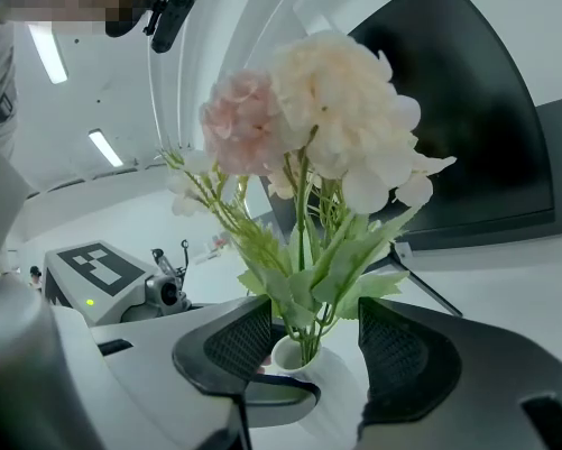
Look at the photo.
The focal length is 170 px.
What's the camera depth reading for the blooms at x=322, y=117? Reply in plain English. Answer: I'd estimate 0.2 feet.
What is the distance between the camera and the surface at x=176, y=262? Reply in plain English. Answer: Close to 10.1 feet.
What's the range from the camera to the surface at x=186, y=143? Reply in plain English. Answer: It's roughly 5.2 feet from the lens.
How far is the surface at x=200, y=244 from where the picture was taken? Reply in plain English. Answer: Looks like 10.8 feet.
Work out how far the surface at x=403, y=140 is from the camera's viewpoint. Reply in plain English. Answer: Close to 0.2 feet.
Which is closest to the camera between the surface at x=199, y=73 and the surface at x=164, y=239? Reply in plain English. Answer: Going with the surface at x=199, y=73.
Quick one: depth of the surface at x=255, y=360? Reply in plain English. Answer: Its depth is about 0.3 feet.
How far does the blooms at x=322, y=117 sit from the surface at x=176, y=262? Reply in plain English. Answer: Around 12.2 feet.
